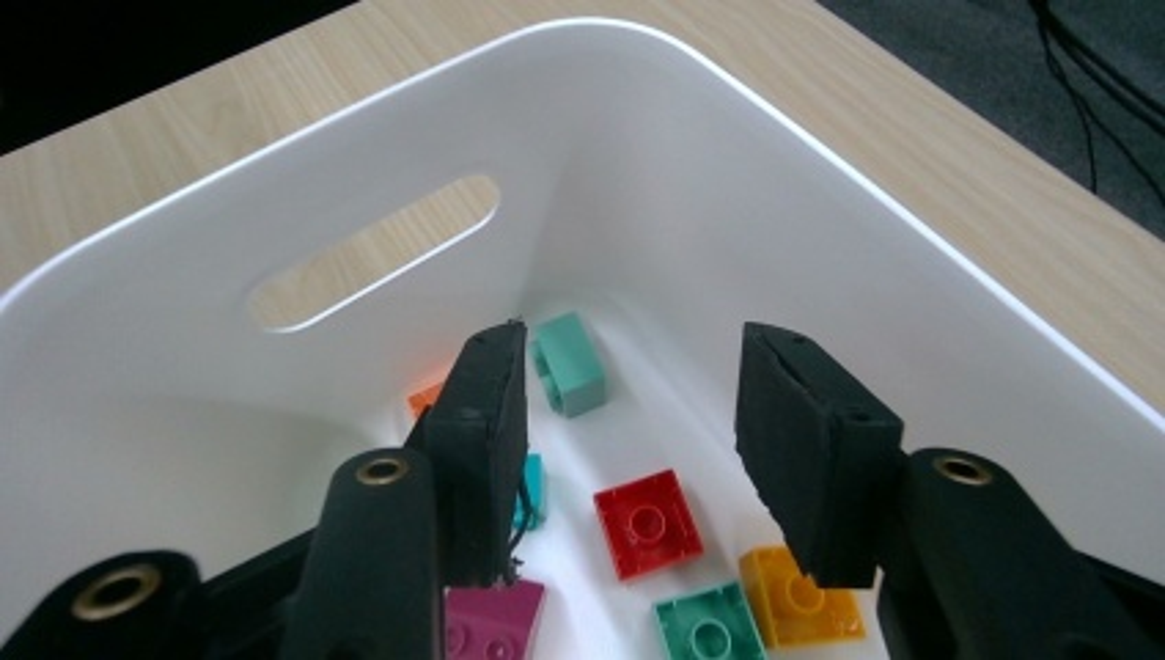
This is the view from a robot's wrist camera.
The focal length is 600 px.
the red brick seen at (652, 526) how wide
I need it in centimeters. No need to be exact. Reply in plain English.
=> Measured across, the red brick seen at (652, 526) comes to 3 cm.
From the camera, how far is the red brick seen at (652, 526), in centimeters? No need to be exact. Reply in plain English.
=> The z-distance from the camera to the red brick seen at (652, 526) is 22 cm.
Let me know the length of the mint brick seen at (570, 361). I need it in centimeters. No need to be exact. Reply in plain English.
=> The longest visible dimension of the mint brick seen at (570, 361) is 4 cm.
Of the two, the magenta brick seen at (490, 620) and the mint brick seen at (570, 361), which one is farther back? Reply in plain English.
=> In terms of distance to the camera, between the magenta brick seen at (490, 620) and the mint brick seen at (570, 361) the larger belongs to the mint brick.
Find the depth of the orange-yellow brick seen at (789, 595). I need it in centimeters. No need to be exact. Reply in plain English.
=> Measured from the camera, the orange-yellow brick seen at (789, 595) is 20 cm away.
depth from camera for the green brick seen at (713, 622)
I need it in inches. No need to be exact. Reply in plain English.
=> The z-distance from the camera to the green brick seen at (713, 622) is 8 in.
